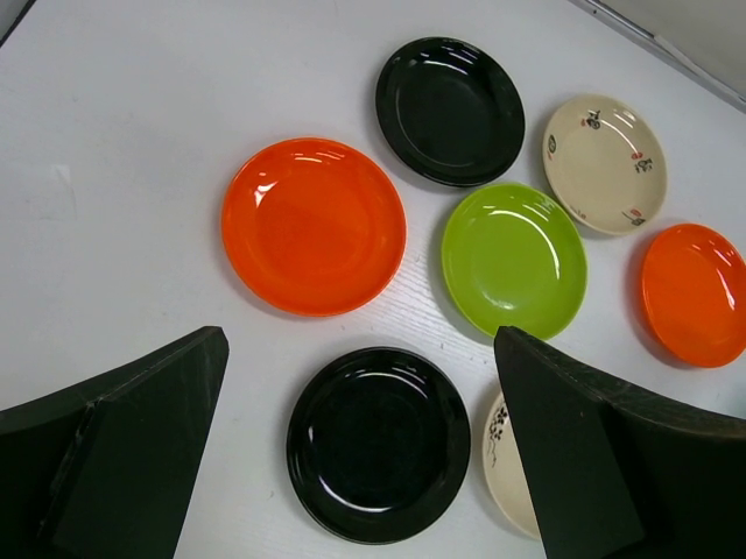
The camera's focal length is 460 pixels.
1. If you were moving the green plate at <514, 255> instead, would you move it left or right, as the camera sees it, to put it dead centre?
left
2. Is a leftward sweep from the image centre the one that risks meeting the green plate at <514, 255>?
no
